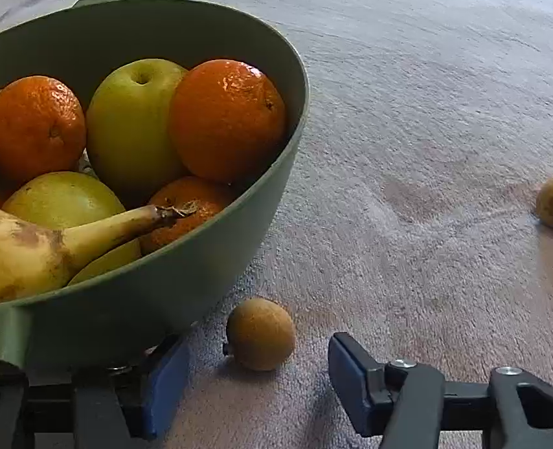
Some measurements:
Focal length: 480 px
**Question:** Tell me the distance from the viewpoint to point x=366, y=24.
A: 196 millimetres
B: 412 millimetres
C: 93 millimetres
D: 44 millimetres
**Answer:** B

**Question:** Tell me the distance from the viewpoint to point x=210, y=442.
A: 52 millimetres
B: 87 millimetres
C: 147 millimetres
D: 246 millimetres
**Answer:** C

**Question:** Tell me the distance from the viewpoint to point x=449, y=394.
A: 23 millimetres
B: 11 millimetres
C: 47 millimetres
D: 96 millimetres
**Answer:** D

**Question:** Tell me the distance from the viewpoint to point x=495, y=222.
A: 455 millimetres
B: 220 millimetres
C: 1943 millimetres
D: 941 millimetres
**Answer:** B

